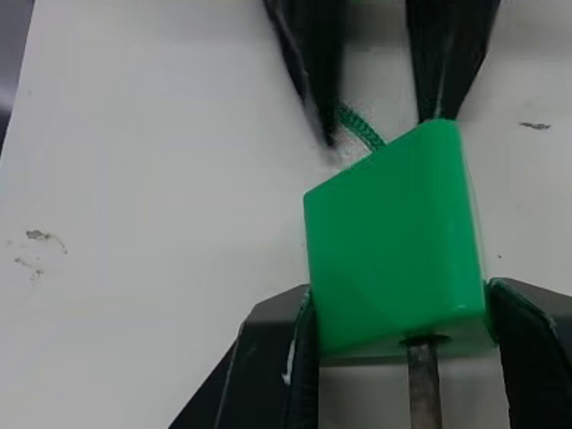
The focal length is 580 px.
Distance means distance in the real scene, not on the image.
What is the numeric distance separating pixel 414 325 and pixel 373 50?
0.065 metres

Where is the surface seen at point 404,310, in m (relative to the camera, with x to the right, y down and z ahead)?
(0.017, 0.013, 0.079)

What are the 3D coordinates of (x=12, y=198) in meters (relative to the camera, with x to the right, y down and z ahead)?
(-0.050, -0.003, 0.111)

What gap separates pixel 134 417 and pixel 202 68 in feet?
0.223

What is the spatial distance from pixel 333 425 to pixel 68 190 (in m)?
0.064

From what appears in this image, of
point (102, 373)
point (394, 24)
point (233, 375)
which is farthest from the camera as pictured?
point (394, 24)

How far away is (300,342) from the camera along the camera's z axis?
76 mm

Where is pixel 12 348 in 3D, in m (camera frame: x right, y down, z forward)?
(-0.046, 0.023, 0.100)

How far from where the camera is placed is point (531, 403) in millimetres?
74

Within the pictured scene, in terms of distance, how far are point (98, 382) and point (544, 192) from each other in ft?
0.288

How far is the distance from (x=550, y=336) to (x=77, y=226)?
0.270ft

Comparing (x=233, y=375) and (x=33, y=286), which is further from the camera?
(x=33, y=286)

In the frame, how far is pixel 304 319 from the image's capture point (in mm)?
82

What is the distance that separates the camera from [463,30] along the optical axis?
9.9cm

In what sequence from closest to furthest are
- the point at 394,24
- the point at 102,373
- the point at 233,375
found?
the point at 233,375 → the point at 102,373 → the point at 394,24

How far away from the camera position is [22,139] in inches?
4.55

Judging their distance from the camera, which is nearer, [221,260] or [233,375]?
[233,375]

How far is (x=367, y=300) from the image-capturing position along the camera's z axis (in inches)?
3.33

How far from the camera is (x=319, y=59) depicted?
0.323 feet

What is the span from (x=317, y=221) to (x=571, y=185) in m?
0.052

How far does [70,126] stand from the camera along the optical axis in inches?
4.58

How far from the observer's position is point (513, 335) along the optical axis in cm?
8.0

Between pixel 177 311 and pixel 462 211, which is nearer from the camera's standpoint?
pixel 462 211
